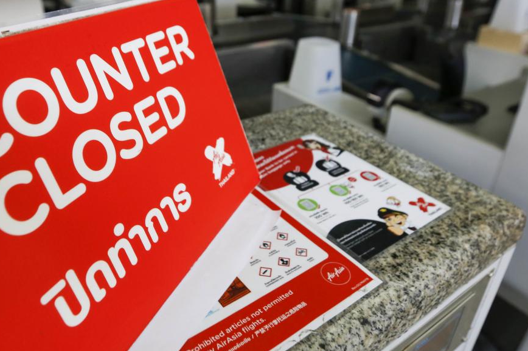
farther from viewpoint the safety information leaflet at (344,196) vs the cardboard box at (508,39) - The cardboard box.
the cardboard box at (508,39) → the safety information leaflet at (344,196) length - 128.4cm.
